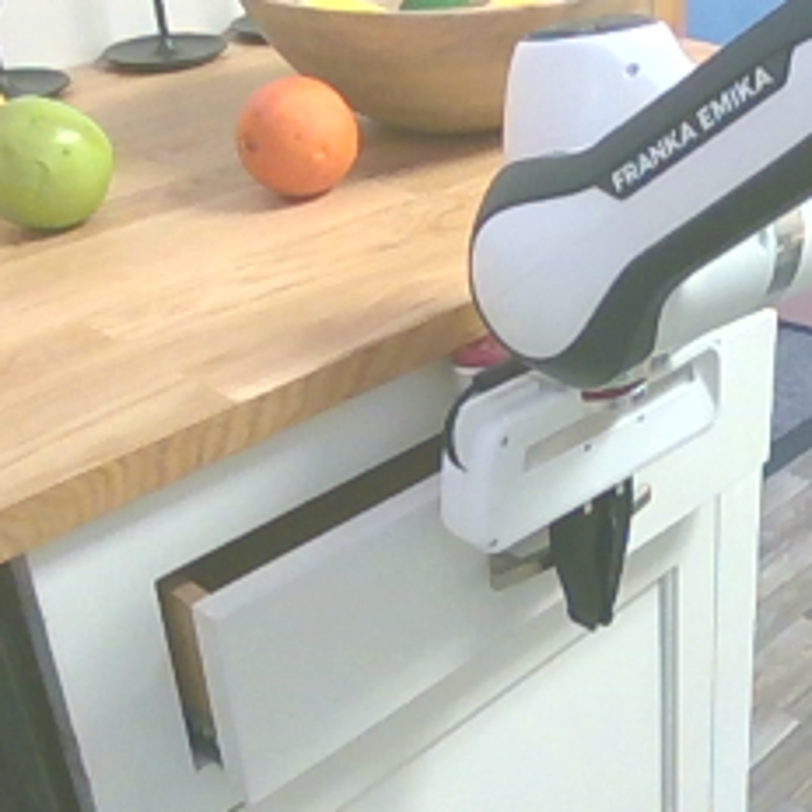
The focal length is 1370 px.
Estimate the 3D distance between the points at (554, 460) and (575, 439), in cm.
1.9
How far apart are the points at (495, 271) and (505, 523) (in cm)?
18.1
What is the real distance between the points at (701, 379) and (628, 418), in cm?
6.3
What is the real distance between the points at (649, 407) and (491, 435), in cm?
12.0
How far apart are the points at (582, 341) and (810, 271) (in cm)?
13.3
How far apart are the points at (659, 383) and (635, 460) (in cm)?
4.5
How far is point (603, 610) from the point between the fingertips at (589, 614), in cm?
1.1
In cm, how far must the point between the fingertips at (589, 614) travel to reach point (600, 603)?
1.9
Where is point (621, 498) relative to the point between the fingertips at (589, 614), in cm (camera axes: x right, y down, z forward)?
1.8, -7.1, -3.3
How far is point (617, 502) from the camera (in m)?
0.785
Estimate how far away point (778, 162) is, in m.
0.480
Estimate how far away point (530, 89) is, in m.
0.647
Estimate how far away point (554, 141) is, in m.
0.648
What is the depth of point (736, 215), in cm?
49.6
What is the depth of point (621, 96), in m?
0.635
